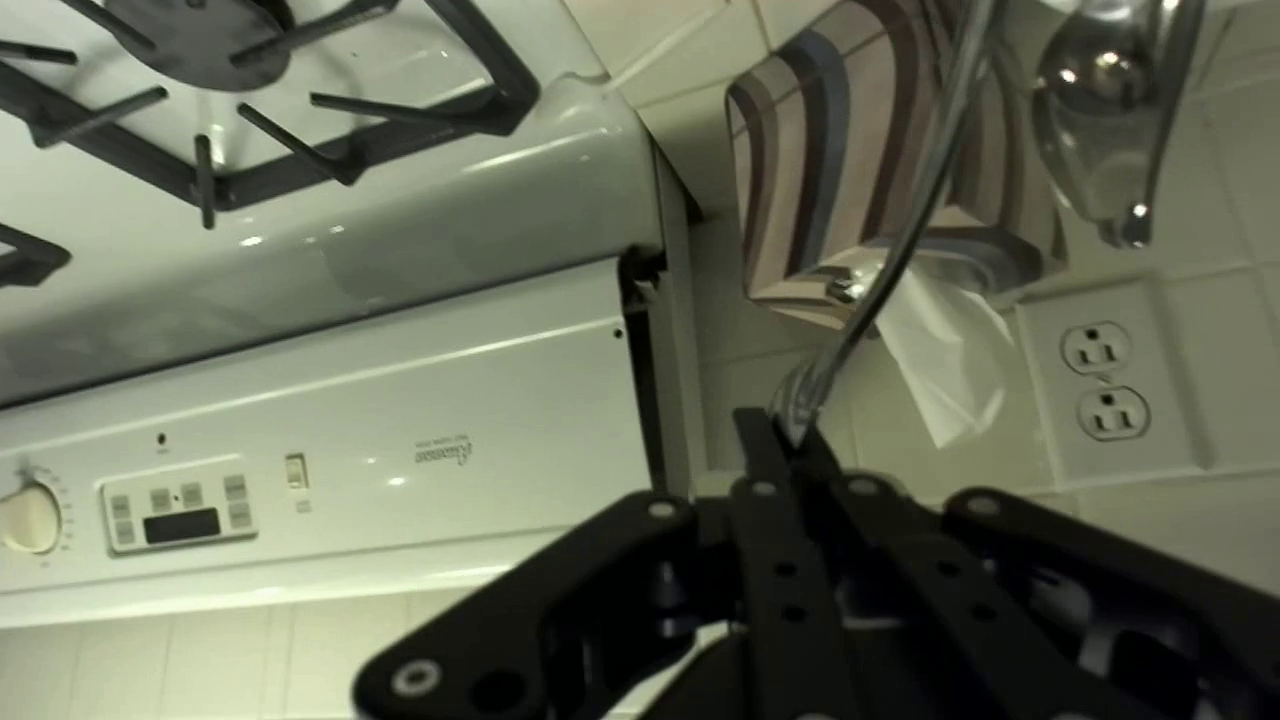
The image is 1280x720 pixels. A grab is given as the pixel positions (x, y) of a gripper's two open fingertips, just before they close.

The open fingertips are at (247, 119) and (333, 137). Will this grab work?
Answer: No

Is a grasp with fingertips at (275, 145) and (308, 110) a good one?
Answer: Yes

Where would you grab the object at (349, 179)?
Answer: [[281, 152], [326, 114]]

